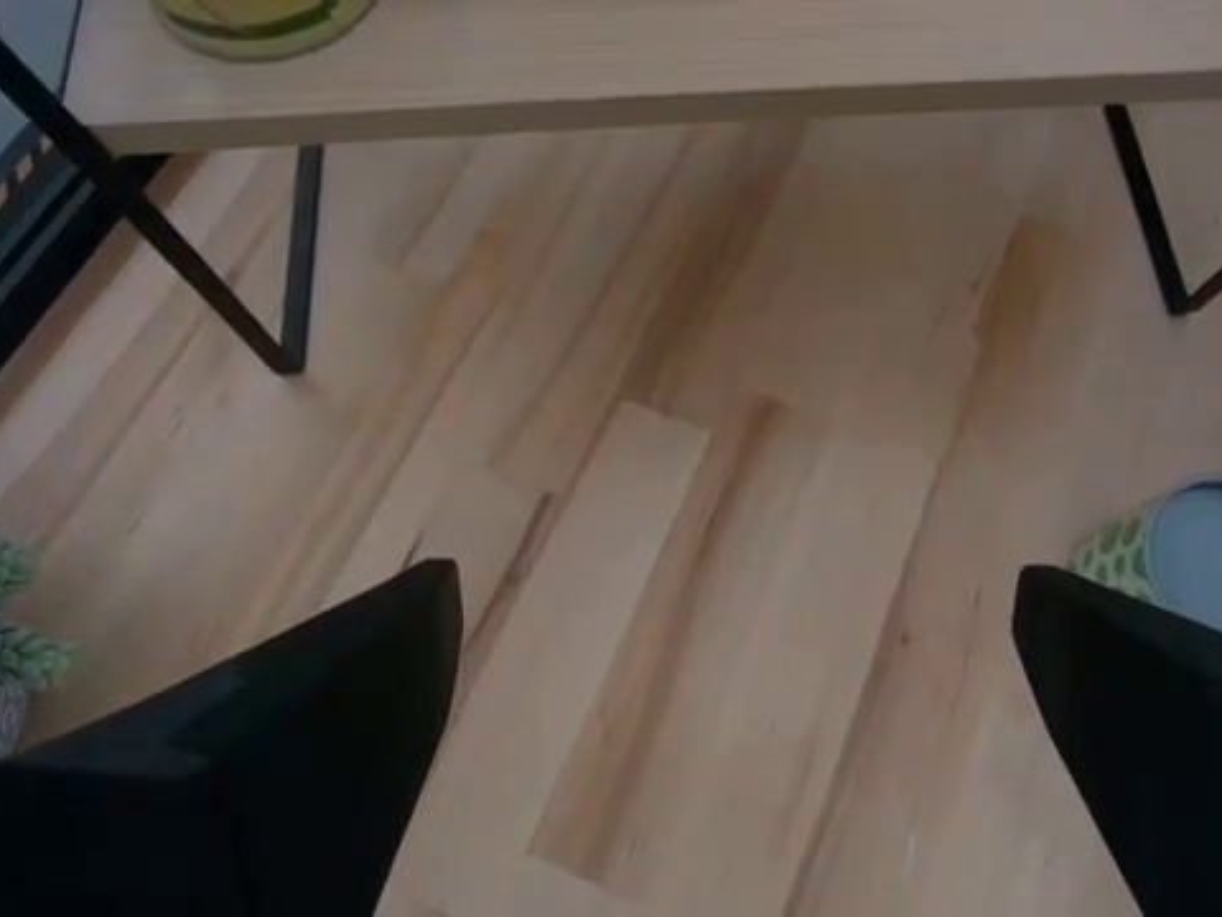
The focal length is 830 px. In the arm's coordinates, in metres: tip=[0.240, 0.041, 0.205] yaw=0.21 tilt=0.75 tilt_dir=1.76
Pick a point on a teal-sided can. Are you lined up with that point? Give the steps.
Teal-sided can: pixel (1218, 556)
Spot straight below the gripper: (698, 745)
Offset right in the picture ≈ 0.181 m
Offset up in the picture ≈ 0.059 m
Picture right, in the arm's axes = (cos(yaw), sin(yaw)) = (cos(0.21), sin(0.21)) = (0.978, 0.208)
Picture up, in the arm's axes = (-sin(yaw), cos(yaw)) = (-0.208, 0.978)
Move = offset right * picture right + offset up * picture up = 0.181 * (0.978, 0.208) + 0.059 * (-0.208, 0.978) = (0.165, 0.095) m
New position = tip + move = (0.240, 0.041) + (0.165, 0.095) = (0.405, 0.136) m
Length of the move = sqrt(0.165^2 + 0.095^2) = 0.190 m
Lined up (within 0.02 m)? 0.190 >= 0.02, so no
